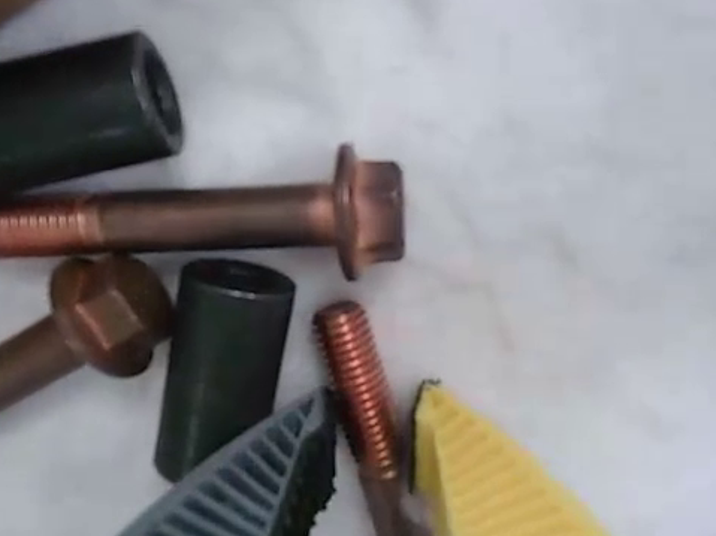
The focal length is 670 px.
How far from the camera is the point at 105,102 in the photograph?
94 mm

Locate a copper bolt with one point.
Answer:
[353,354]

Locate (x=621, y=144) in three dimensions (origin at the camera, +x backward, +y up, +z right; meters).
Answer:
(-0.111, 0.020, 0.043)

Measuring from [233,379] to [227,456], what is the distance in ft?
0.037

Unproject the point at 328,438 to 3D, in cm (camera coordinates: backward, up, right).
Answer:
(-11.3, -2.9, -0.5)

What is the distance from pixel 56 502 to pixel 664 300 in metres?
0.116

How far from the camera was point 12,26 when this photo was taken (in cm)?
11.1

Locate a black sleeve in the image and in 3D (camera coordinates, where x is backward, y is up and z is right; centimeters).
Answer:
(218, 365), at (-10.2, -1.5, -2.1)

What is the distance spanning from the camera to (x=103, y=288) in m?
0.098

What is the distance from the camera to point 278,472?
10.3cm

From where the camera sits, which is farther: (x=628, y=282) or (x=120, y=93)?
(x=628, y=282)

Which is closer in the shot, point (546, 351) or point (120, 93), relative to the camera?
point (120, 93)

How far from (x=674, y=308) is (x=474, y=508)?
2.07 inches

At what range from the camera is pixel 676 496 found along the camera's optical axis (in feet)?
0.398

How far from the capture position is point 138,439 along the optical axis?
0.406 feet

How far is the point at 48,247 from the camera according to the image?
0.105 meters

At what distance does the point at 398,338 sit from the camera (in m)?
0.118
